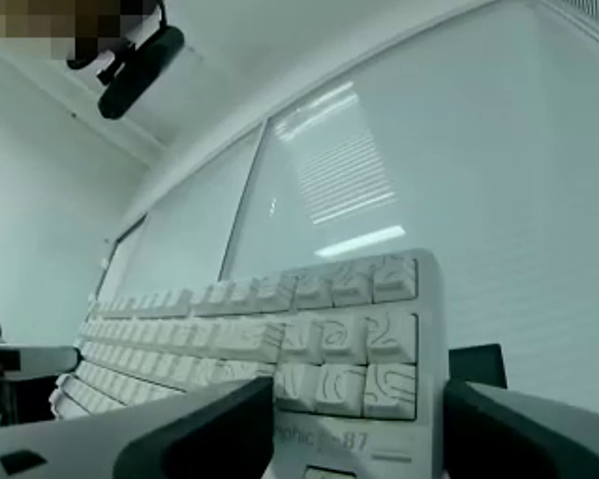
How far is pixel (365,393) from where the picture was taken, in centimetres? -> Pixel (365,393) sits about 8.1 centimetres away.
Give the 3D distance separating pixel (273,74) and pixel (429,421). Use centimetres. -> I get 110.2 centimetres.
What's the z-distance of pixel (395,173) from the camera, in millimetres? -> The camera is 468 millimetres from pixel (395,173).
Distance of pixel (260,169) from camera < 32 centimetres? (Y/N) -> N
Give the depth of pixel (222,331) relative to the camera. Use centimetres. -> 12.3 centimetres, roughly.
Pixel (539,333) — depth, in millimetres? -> Its depth is about 255 millimetres.
